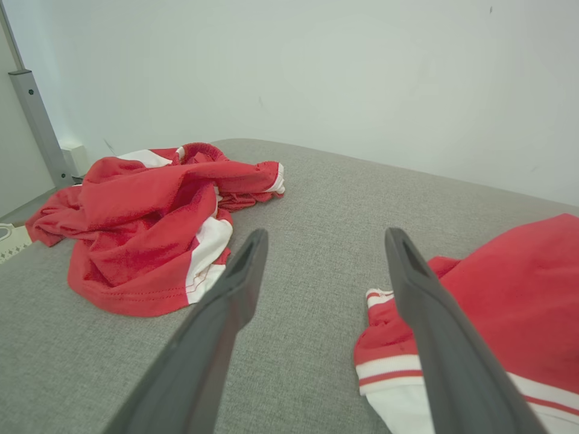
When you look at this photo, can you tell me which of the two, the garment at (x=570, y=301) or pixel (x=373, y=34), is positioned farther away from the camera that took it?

pixel (x=373, y=34)

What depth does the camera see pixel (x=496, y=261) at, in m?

0.209

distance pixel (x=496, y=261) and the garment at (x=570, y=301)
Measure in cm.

5.4

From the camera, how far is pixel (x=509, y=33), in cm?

44.8

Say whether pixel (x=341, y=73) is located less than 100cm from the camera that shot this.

yes

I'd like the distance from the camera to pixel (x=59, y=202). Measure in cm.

33.4

